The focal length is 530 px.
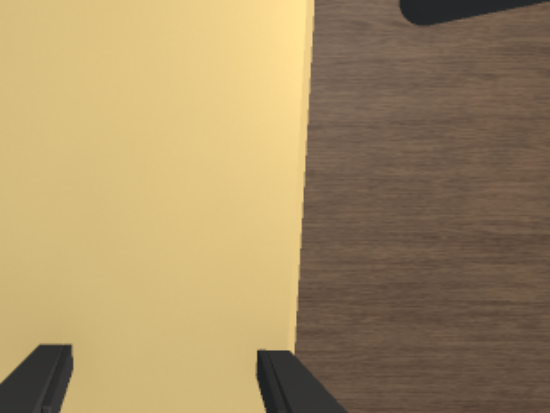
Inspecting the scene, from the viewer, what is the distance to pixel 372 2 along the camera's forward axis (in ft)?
2.990

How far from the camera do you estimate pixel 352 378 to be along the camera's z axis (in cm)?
107.5

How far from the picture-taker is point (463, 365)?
3.634 ft

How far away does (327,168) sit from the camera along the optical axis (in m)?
0.965

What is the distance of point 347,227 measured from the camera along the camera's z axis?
998 millimetres

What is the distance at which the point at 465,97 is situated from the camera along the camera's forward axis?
0.979 meters

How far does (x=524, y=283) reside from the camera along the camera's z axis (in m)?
1.085

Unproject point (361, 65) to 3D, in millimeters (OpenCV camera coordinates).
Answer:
(134, -235, 932)

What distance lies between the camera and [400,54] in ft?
3.086

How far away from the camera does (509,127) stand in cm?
100.6
